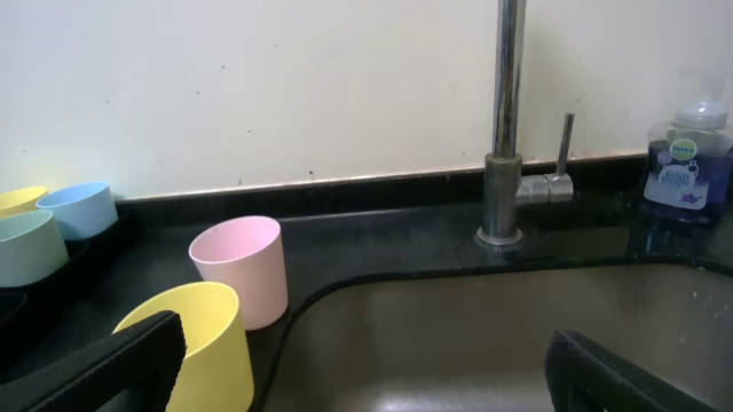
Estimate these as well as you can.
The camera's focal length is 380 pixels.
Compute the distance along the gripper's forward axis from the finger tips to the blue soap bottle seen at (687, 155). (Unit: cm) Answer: approximately 30.1 cm
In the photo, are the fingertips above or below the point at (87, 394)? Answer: above
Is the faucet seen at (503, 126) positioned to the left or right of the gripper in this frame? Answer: right
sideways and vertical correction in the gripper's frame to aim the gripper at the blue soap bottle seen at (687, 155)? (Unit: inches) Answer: right by 12.8 in; down by 2.2 in
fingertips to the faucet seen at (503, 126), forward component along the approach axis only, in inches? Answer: approximately 11.4 in
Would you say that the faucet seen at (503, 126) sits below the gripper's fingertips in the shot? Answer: no
